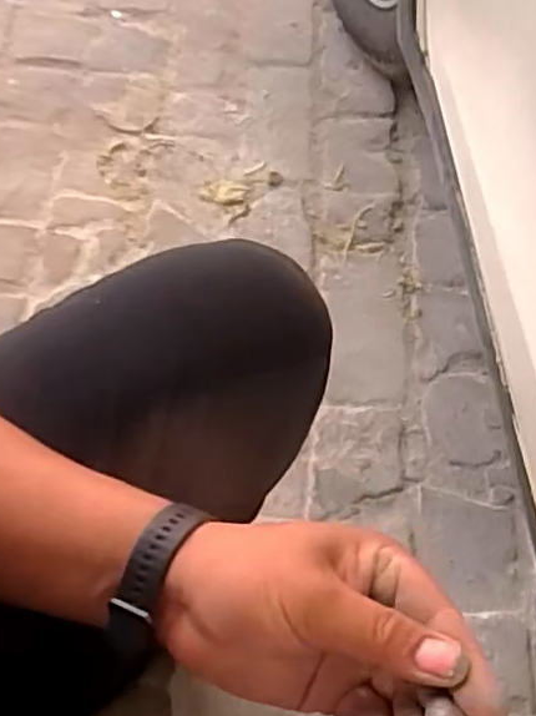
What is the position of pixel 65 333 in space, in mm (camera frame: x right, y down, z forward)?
(-119, -12, 474)

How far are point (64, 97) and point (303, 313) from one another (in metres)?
0.915

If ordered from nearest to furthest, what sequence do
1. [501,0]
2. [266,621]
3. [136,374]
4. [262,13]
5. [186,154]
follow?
[266,621], [136,374], [501,0], [186,154], [262,13]

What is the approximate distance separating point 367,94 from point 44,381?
92.0cm

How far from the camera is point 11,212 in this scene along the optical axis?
112.8 centimetres

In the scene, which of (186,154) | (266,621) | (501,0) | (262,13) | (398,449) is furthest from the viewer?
(262,13)

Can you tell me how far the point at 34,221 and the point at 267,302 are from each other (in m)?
0.730

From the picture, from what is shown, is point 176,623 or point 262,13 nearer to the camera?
point 176,623

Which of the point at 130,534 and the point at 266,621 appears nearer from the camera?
the point at 266,621

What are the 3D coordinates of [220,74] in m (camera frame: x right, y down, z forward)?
(-0.070, -0.440, 1.270)

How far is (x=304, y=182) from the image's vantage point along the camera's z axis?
114.8 centimetres

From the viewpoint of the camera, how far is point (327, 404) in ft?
3.112

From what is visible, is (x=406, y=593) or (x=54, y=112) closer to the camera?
(x=406, y=593)

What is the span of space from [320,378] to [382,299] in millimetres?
576

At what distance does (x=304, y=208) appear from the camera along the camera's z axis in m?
1.127

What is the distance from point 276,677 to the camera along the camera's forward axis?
338 mm

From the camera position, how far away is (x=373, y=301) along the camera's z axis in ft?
3.407

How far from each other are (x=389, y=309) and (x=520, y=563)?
37.5 centimetres

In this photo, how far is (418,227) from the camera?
1100mm

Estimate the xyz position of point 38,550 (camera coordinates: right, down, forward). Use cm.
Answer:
(-10.7, 9.2, 36.3)

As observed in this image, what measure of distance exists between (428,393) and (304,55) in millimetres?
648

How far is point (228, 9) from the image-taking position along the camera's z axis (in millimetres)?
1353

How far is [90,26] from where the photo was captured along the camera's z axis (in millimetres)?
1314
